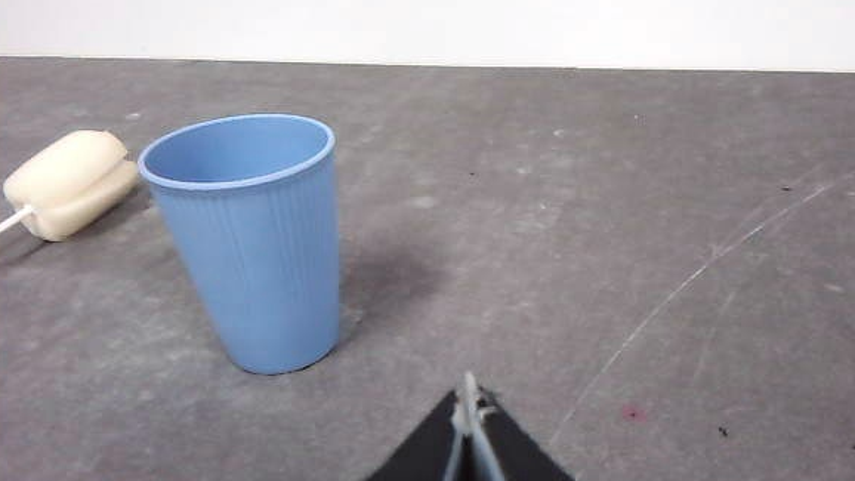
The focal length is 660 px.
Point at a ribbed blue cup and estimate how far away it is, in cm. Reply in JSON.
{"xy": [241, 187], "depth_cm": 24.7}
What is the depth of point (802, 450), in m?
0.275
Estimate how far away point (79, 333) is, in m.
0.363
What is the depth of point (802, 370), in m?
0.314
